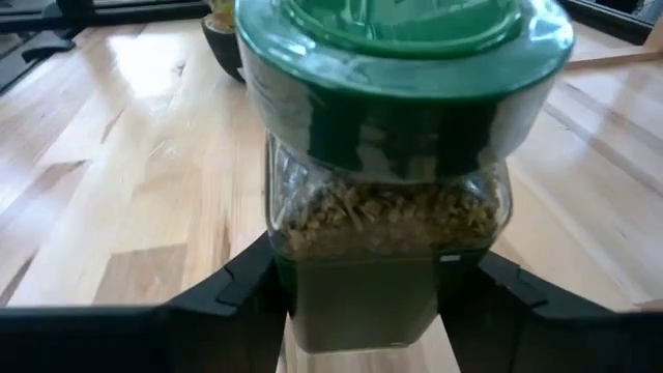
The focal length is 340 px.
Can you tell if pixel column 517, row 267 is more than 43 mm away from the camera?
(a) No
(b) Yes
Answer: b
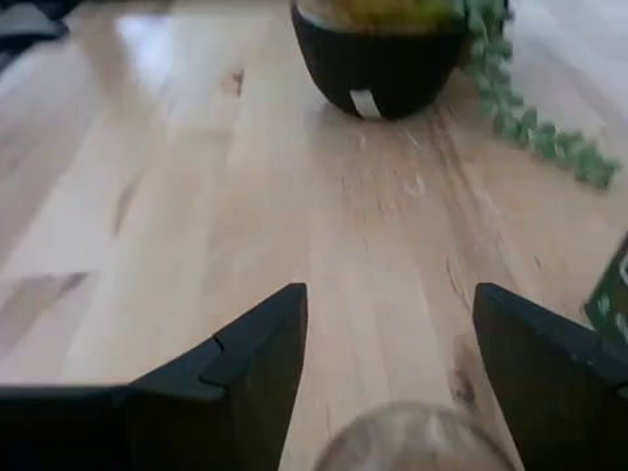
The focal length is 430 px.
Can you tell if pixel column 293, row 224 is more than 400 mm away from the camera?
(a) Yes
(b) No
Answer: b
